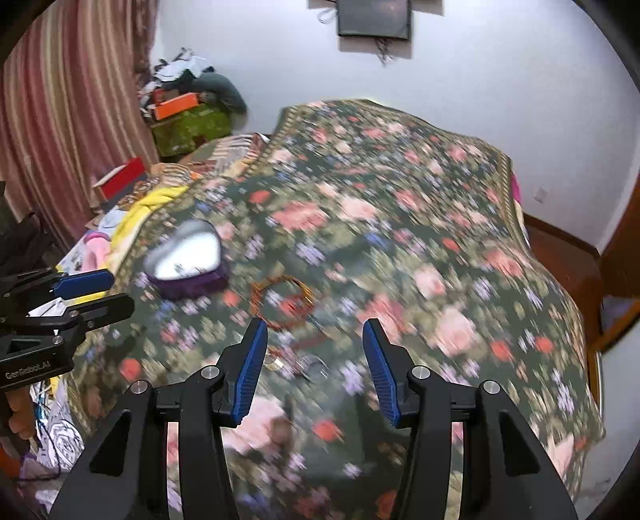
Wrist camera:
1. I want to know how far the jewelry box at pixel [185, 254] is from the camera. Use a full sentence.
The z-distance from the camera to the jewelry box at pixel [185, 254] is 254 millimeters.
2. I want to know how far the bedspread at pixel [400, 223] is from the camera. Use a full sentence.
The z-distance from the camera to the bedspread at pixel [400, 223] is 292 millimeters.
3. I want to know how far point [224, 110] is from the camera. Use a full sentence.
The z-distance from the camera to point [224, 110] is 1421 millimeters.
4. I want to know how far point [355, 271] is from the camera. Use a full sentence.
The z-distance from the camera to point [355, 271] is 246 millimeters.
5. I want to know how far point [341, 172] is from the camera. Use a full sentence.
The z-distance from the camera to point [341, 172] is 519 millimeters.
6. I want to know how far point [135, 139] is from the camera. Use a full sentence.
The z-distance from the camera to point [135, 139] is 1233 millimeters.
